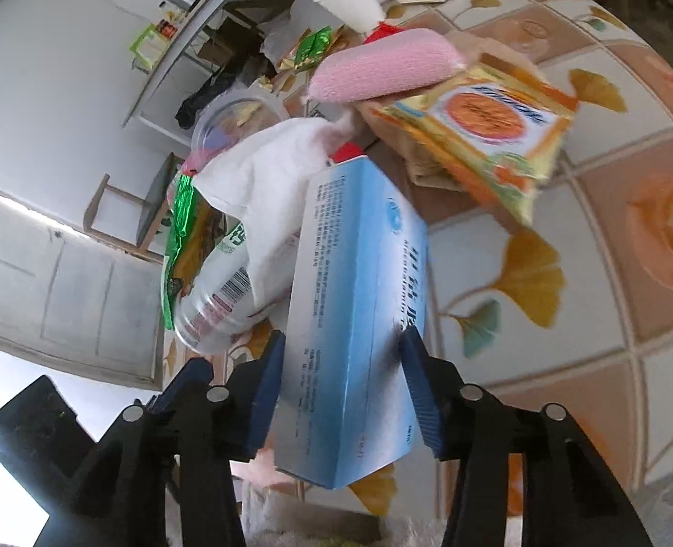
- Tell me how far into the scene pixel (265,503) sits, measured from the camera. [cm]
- approx. 21 centimetres
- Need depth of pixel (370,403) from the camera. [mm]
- approx. 101 millimetres
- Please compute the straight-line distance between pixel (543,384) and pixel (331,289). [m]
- approx. 0.10 metres
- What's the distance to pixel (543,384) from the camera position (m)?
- approx. 0.10 metres
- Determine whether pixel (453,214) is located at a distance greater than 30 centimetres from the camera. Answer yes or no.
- no
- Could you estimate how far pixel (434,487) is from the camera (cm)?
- approx. 12 centimetres
